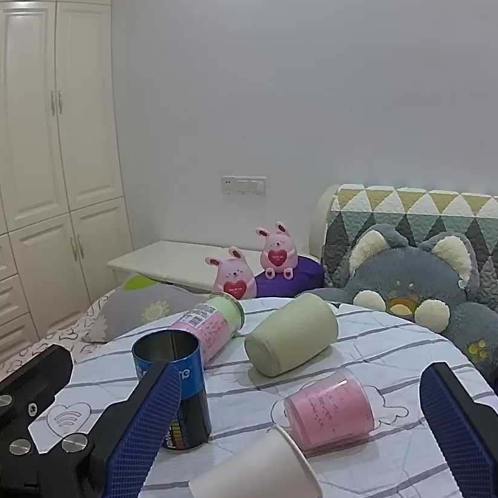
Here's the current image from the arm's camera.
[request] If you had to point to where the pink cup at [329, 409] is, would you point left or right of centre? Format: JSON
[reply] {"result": "right"}
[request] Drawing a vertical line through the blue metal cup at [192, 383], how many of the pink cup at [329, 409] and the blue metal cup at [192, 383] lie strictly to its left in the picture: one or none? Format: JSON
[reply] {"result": "none"}
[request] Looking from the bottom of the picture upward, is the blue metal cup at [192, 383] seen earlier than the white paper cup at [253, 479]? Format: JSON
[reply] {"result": "no"}
